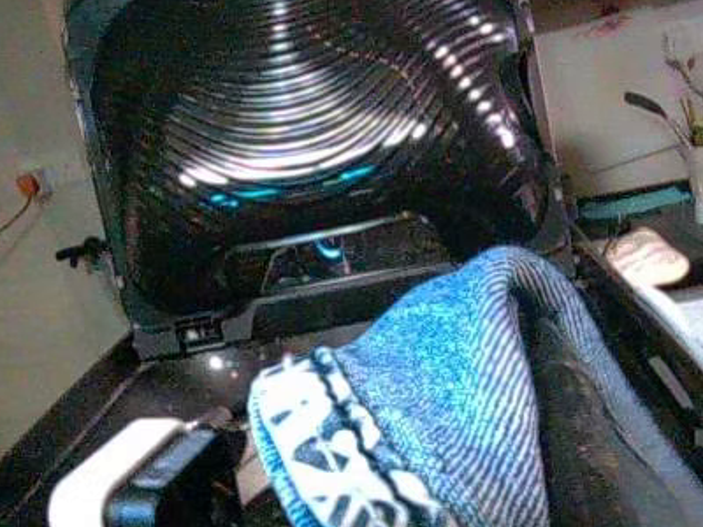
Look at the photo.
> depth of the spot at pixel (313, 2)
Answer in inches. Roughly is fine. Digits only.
29
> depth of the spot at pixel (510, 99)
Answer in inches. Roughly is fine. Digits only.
28
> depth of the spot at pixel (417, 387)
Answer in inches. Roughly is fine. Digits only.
3
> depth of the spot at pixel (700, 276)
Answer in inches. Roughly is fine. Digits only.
45
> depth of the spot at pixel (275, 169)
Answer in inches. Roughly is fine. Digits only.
30
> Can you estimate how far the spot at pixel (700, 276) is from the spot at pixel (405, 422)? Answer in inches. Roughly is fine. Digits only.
48
